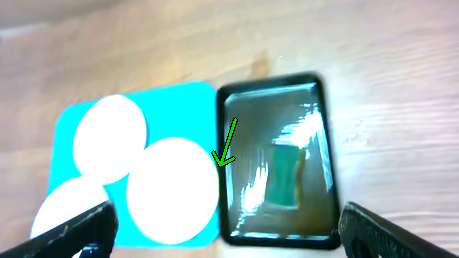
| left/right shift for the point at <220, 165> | 1.5 cm left |
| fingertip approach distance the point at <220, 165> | 28.8 cm |
